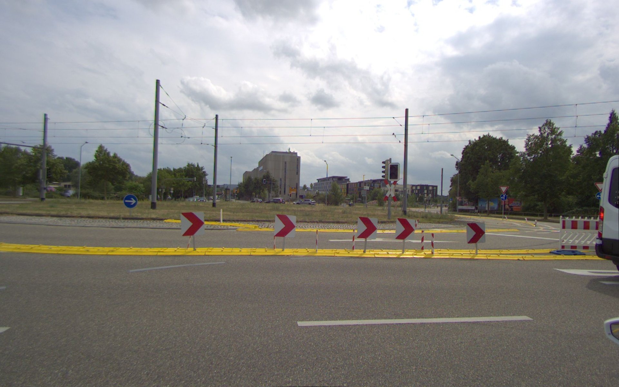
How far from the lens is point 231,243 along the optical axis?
29.4 ft

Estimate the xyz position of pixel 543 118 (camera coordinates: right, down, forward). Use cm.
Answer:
(3325, -1063, 4559)

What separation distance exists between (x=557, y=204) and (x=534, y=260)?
66825 millimetres

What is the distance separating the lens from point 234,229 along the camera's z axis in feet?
38.8

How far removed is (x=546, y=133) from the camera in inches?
1748

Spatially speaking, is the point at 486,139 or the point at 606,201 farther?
the point at 486,139

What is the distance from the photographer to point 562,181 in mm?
40528

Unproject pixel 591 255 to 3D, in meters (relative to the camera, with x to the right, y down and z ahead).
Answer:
(5.49, 1.12, 6.24)

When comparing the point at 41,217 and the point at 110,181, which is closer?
the point at 41,217

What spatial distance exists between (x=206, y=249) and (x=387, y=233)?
747 cm

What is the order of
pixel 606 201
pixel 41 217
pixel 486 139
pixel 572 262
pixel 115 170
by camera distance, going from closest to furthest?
pixel 606 201
pixel 572 262
pixel 41 217
pixel 115 170
pixel 486 139

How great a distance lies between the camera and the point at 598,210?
6.33 metres

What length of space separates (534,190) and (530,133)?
8.81 metres

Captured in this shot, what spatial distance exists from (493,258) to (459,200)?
69.9m

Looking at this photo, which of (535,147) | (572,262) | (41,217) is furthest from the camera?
(535,147)

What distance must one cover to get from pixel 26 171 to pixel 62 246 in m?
60.1

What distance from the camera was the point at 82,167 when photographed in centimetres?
6020

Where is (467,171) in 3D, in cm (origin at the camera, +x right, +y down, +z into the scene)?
(3393, -508, 6898)

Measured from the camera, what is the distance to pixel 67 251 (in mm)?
6948

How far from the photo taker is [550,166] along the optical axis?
148ft

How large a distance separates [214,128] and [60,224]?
20353mm

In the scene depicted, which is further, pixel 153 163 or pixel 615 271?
pixel 153 163

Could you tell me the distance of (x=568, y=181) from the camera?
38.4 metres
